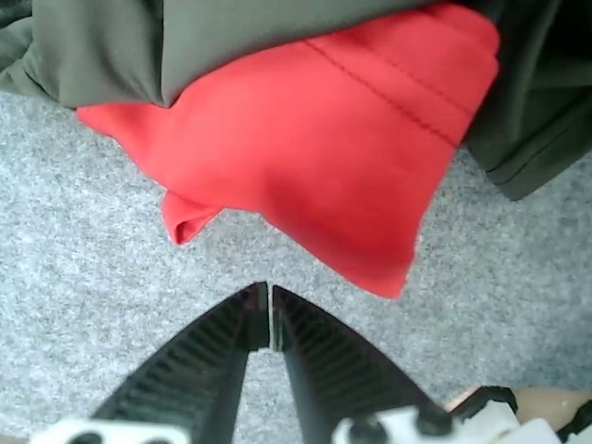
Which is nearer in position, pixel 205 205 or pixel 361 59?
pixel 361 59

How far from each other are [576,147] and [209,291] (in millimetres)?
169

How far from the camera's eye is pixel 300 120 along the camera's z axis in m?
0.106

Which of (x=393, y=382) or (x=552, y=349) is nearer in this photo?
(x=393, y=382)

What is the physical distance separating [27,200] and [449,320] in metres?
0.205

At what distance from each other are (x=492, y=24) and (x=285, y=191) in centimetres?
6.1

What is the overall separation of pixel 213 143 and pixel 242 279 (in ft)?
0.314

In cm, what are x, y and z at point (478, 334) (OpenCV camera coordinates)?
(8.7, 5.4, 20.5)

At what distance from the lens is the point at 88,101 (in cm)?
14.6

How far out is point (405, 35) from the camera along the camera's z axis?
91 millimetres

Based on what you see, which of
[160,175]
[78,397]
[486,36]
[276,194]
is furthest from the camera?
[78,397]

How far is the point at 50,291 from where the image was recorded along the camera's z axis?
0.212 m

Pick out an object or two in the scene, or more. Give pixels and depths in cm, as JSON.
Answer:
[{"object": "red shirt", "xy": [324, 173], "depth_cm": 10.8}]

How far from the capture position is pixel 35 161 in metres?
0.191

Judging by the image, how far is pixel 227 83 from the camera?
114 mm

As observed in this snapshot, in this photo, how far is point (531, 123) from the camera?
0.168 meters

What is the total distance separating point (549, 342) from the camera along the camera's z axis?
0.205 m

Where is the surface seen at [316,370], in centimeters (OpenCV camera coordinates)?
(0.5, 3.3, 9.5)
